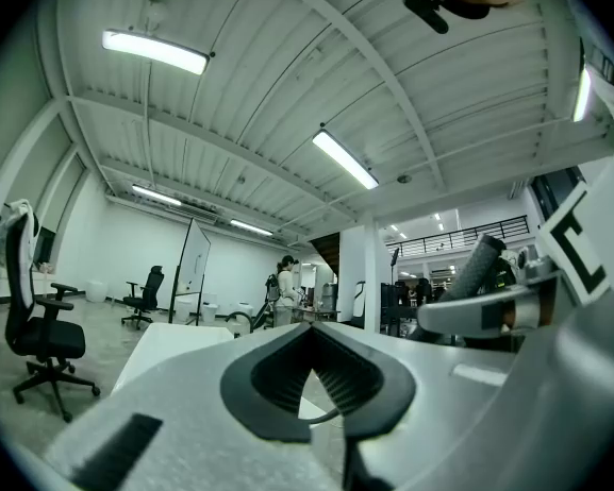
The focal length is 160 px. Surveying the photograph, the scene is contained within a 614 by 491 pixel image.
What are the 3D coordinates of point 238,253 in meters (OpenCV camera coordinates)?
(-2.105, 0.244, 4.755)

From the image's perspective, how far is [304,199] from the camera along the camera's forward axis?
10.659 feet

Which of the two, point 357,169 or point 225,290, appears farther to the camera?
point 225,290

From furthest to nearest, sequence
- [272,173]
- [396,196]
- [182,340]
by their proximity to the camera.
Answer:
1. [396,196]
2. [272,173]
3. [182,340]

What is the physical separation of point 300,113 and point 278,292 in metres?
2.302

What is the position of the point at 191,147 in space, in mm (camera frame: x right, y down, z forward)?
(-1777, -1516, 1935)

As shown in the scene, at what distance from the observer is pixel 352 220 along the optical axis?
11.613 ft

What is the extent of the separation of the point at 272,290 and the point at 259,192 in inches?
78.55

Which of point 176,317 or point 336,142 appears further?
point 176,317

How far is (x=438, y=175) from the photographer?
1.873 meters

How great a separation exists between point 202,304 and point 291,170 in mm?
3782

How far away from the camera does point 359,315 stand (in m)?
3.336

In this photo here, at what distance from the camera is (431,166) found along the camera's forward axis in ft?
5.768

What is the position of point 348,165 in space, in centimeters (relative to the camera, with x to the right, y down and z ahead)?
(50.0, -97.5, 180.1)

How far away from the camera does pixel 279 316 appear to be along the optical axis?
218.7 cm

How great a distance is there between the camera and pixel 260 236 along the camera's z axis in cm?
503.9

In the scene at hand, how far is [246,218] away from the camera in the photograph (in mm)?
4248

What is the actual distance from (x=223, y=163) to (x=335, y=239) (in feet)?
11.320

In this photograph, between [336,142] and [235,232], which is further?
[235,232]

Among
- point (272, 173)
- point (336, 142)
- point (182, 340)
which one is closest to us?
point (182, 340)

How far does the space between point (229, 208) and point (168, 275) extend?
241.4 centimetres

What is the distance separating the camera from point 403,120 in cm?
140.3

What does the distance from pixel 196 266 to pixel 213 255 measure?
2.577m
